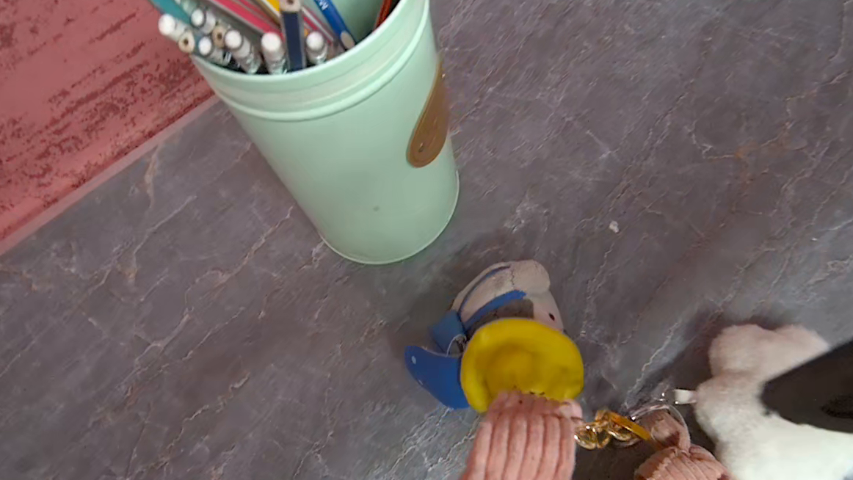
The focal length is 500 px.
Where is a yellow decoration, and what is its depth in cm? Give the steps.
Pixel: (520, 355)
Edges: (460, 370), (578, 353)
Span in pixels = sqrt((578 - 460)^2 + (370 - 353)^2) = 119 px
Physical span: about 5.5 cm
Depth = focal length * physical span / span in pixels = 500 * 5.5 / 119 = 23.1 cm
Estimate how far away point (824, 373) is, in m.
0.12
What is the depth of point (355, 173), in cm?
24.0
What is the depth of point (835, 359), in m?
0.12
